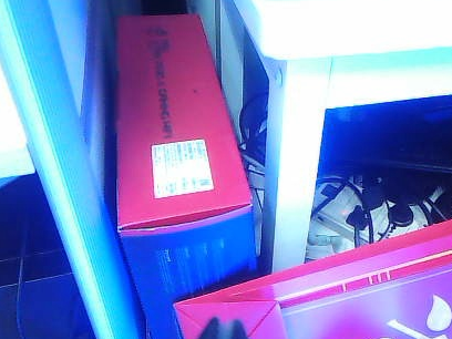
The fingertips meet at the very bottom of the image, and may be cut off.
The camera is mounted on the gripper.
the red box at (176, 158) offset from the gripper tips along pointing direction = 32 cm
fingertip-to-pink gift bag at (443, 300) lateral offset = right by 17 cm
side shift to align with the red box at (176, 158) = left by 8 cm
